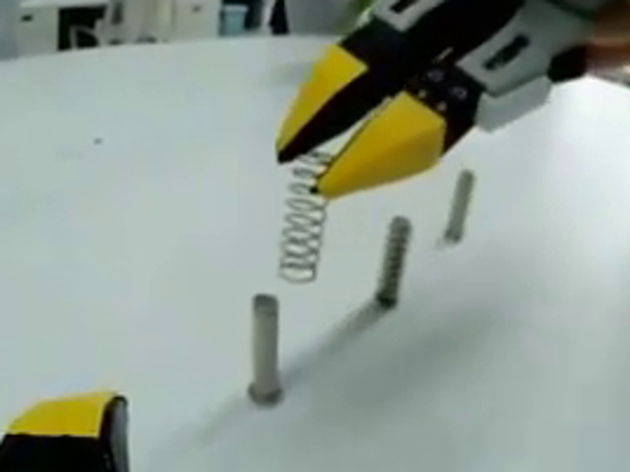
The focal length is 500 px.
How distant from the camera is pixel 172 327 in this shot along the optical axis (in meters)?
0.276

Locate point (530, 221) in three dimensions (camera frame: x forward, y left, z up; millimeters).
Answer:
(437, -201, 11)

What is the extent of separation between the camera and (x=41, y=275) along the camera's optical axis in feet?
0.981

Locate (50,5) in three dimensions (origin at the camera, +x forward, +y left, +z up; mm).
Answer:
(2324, 1568, 1208)

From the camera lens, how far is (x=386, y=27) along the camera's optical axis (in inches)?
7.45

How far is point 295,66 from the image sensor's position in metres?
1.012

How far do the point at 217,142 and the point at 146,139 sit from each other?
0.083 meters

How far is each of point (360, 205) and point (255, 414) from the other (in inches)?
9.89

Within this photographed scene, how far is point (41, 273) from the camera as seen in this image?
0.986ft

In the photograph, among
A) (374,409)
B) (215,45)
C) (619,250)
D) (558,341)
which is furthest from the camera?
(215,45)

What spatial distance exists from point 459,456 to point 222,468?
0.106 meters

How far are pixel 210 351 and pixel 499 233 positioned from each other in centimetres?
26.9

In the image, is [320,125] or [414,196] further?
[414,196]

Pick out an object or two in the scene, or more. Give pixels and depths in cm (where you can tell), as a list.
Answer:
- bare pin (266, 351): 21.8 cm
- spring (302, 224)

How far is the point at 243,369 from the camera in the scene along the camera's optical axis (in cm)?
25.3

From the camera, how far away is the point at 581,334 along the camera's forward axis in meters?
0.288

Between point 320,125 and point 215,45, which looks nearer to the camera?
point 320,125

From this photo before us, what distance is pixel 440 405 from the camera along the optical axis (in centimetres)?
23.8
